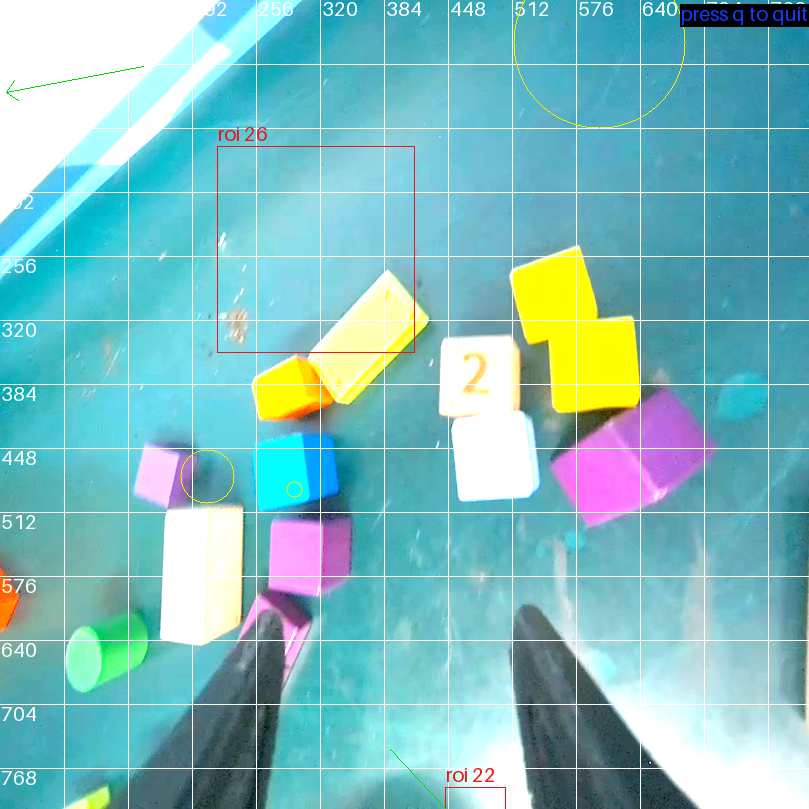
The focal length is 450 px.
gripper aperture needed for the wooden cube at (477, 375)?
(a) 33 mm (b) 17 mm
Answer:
(a) 33 mm
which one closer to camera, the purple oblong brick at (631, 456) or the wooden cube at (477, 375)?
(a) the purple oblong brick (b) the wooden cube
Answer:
(a) the purple oblong brick
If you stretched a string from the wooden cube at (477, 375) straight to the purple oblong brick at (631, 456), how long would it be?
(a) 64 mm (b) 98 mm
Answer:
(a) 64 mm
